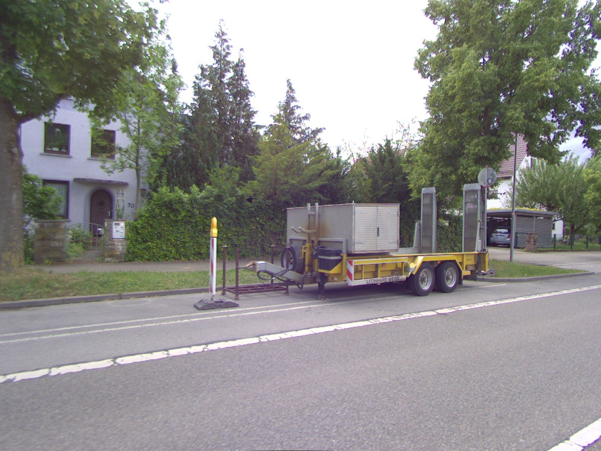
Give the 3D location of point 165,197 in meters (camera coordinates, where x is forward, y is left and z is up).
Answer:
(12.22, 4.48, 0.89)

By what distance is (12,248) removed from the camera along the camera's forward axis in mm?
7578

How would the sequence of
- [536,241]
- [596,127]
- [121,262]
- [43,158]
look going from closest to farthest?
[121,262] < [596,127] < [43,158] < [536,241]

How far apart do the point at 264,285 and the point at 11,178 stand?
224 inches

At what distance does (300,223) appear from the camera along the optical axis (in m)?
8.91

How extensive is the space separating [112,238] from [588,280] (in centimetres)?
1506

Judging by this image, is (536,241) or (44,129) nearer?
(44,129)

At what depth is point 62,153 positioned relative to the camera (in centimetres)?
1714

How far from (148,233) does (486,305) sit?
994cm

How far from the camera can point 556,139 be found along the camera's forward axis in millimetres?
15321

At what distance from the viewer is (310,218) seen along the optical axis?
28.6 ft

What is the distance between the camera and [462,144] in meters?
15.1

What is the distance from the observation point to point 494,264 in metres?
14.6

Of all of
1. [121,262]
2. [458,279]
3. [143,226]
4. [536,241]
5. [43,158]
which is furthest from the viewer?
[536,241]

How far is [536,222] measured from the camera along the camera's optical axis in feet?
92.6

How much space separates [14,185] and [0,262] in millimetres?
1518

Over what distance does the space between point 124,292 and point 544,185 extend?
32.5 meters

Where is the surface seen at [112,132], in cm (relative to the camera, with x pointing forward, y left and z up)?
(1802, 924, 439)

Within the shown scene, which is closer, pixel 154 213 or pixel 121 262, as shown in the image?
pixel 121 262

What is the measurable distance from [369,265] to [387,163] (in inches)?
436

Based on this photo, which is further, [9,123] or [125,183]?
[125,183]

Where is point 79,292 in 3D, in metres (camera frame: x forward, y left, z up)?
(7.38, 4.45, -1.31)

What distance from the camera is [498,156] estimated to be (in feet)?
46.0
